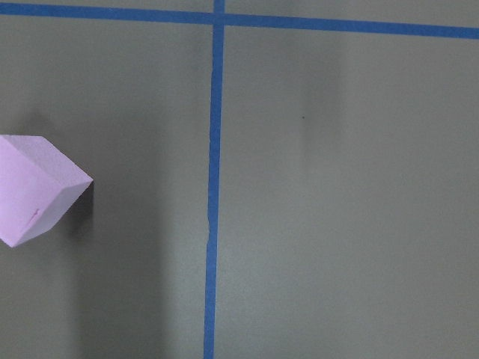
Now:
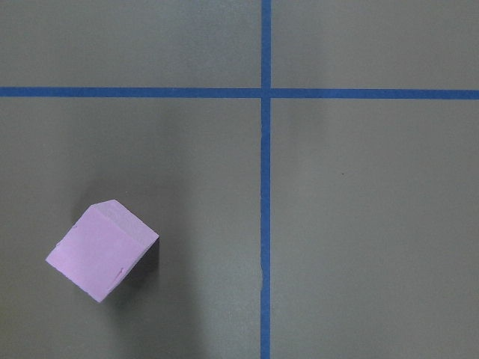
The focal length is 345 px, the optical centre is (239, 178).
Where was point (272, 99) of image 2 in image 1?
[225, 27]
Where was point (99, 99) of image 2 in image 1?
[24, 18]
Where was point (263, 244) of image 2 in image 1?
[210, 194]
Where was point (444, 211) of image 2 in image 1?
[415, 164]
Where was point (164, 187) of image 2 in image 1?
[99, 124]
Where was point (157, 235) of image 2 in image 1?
[90, 179]
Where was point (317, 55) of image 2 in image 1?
out of view
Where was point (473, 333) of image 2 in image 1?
[436, 298]
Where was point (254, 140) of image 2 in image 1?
[204, 75]
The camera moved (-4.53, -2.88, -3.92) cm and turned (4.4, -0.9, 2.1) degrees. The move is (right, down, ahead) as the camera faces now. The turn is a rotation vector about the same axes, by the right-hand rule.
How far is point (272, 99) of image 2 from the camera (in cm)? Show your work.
Match in image 1: (225, 27)
Lens distortion: small
With the camera's turn undone = (225, 27) rotated by (-4.4, 0.9, -2.1) degrees = (226, 58)
Disparity in x = 226 - 272 = -46 px
Pixels from centre = 226 - 239 = -13 px
Depth = (focal length * move right - pixels from centre * move ahead) / disparity = (345 * (-4.53) - (-13) * (-3.92)) / (-46) = (-1562.85 - 50.96) / (-46) = -1613.81 / (-46) = 35.1 cm
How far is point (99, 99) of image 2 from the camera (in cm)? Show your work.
Match in image 1: (24, 18)
Lens distortion: small
With the camera's turn undone = (24, 18) rotated by (-4.4, 0.9, -2.1) degrees = (33, 58)
Disparity in x = 33 - 99 = -66 px
Pixels from centre = 33 - 239 = -206 px
Depth = (focal length * move right - pixels from centre * move ahead) / disparity = (345 * (-4.53) - (-206) * (-3.92)) / (-66) = (-1562.85 - 807.52) / (-66) = -2370.37 / (-66) = 35.9 cm
